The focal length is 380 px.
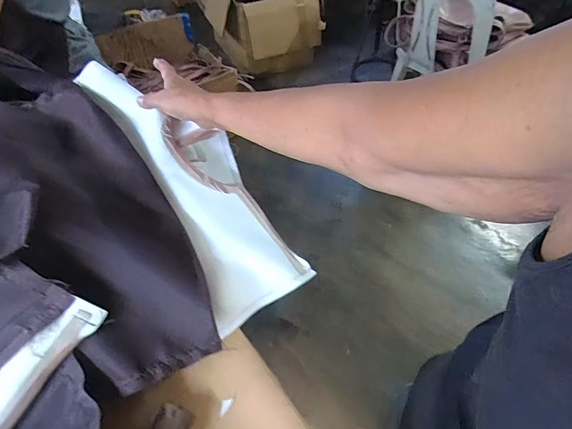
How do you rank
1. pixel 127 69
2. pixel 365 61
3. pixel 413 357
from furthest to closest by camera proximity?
pixel 365 61 → pixel 127 69 → pixel 413 357

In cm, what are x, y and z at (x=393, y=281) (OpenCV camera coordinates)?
(37.7, 23.5, 132.6)

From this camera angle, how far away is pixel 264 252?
1.548 feet

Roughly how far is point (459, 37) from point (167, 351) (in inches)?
55.30

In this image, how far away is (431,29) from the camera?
1.38 metres

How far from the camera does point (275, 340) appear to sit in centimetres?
115.1

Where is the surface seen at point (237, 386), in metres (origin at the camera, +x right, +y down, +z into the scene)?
(-0.049, 0.173, 0.381)

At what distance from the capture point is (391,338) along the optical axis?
120.8 cm

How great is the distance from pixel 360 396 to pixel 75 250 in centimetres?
93.9

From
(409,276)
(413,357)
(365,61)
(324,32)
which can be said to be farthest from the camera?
(365,61)

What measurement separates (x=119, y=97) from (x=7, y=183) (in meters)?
0.23

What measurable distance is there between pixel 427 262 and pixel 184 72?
135.1cm

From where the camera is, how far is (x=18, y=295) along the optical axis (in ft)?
1.05

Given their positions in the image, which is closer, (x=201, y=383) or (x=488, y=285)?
(x=201, y=383)

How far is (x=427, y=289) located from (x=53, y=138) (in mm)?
1191

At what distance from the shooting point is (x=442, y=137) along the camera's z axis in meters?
0.23

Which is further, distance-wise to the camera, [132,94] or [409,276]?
[409,276]

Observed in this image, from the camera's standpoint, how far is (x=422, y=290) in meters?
1.30

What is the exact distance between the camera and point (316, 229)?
1.51 metres

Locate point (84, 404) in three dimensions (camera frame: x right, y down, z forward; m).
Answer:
(-0.171, 0.161, 0.319)

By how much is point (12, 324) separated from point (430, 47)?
1548 mm

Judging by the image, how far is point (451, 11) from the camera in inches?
51.40

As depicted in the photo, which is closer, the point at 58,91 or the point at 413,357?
the point at 58,91
